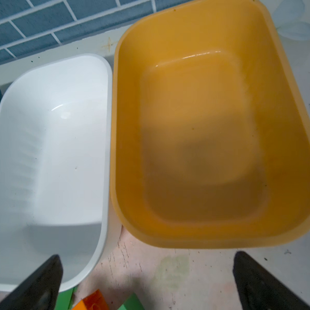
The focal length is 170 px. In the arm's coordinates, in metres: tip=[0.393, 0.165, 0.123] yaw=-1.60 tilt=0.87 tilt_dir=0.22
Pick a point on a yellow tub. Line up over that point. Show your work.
Yellow tub: at (215, 134)
Spot straight below the gripper: (171, 246)
Offset right in the picture ~ 0.061 m
Offset up in the picture ~ 0.117 m
Picture right, in the arm's axes = (cos(yaw), sin(yaw)) = (cos(-1.60), sin(-1.60)) = (-0.029, -1.000)
Picture up, in the arm's axes = (-sin(yaw), cos(yaw)) = (1.000, -0.029)
Move = offset right * picture right + offset up * picture up = 0.061 * (-0.029, -1.000) + 0.117 * (1.000, -0.029) = (0.115, -0.064) m
Target = tip + move = (0.393, 0.165) + (0.115, -0.064) = (0.508, 0.101) m
Distance to move = sqrt(0.115**2 + (-0.064)**2) = 0.132 m
Lined up to begin with (within 0.02 m)? 0.132 >= 0.02, so no
